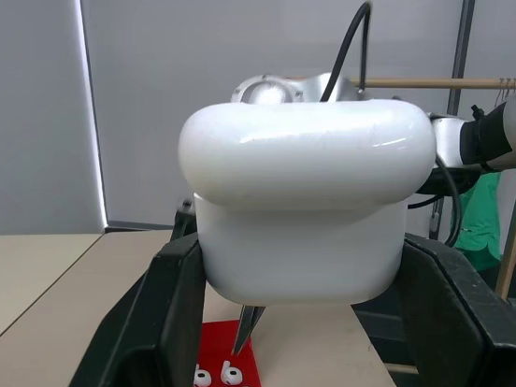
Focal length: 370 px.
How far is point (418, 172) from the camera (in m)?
0.07
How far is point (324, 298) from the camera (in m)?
0.09
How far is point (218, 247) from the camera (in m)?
0.09
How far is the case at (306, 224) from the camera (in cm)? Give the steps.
Actual span ≈ 4.7 cm
Edge pixels: (305, 102), (308, 301)
Apparent span = √((308 − 305)² + (301 − 102)²) = 199 px
Distance from the camera = focal length × actual span / apparent span = 370 × 4.7 / 199 = 8.7 cm
